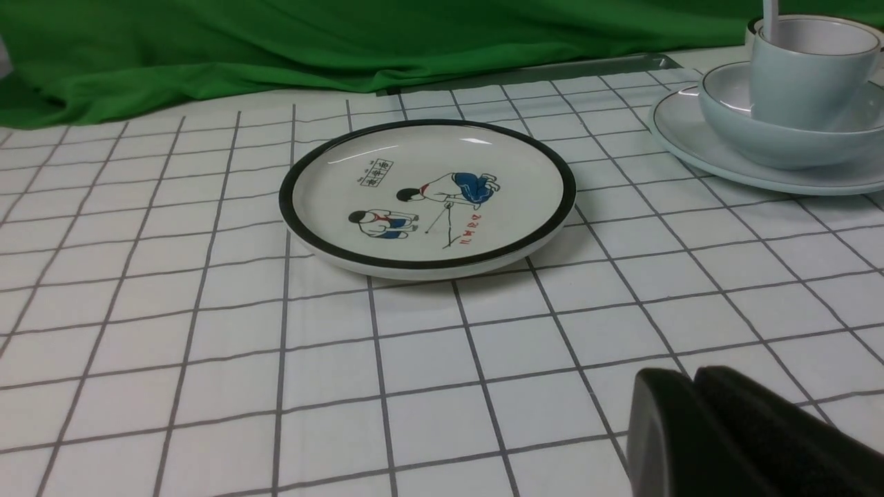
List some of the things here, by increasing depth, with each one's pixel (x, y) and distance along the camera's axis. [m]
- light blue cup: [815, 67]; 0.391 m
- white plate with black rim: [429, 199]; 0.420 m
- light blue bowl: [724, 91]; 0.476 m
- light blue saucer: [677, 120]; 0.491 m
- green cloth: [74, 61]; 0.549 m

